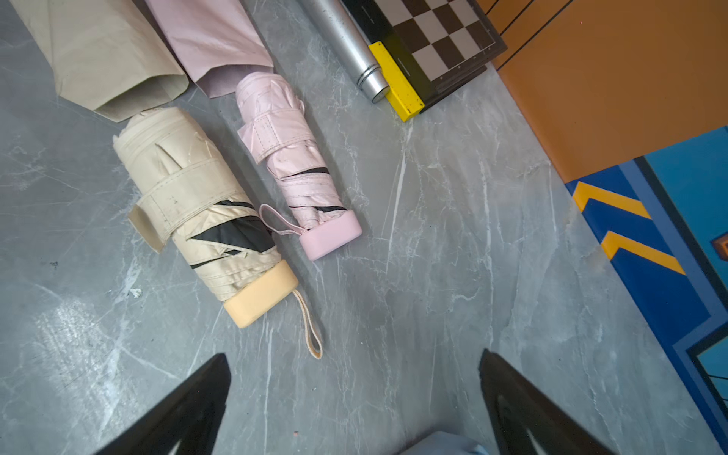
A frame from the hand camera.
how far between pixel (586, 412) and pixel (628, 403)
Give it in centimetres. 8.3 cm
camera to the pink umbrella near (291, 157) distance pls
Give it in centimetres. 21.3 cm
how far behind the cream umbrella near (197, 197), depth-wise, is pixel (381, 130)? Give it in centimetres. 11.8 cm
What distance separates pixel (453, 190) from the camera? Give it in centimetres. 31.2 cm
